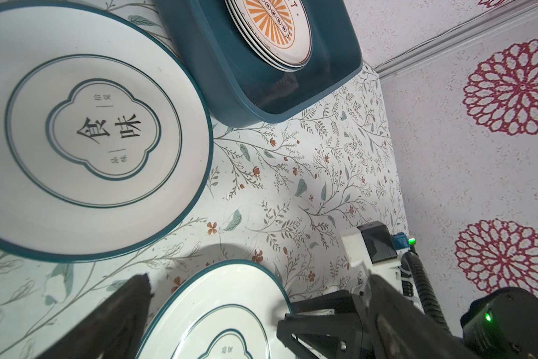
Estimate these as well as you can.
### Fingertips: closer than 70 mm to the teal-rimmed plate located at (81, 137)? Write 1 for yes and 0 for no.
0

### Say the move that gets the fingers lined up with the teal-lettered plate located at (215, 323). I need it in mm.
left by 36; down by 137

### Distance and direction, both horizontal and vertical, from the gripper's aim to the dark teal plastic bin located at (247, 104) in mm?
left by 6; up by 36

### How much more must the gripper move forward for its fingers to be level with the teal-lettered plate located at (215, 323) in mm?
63

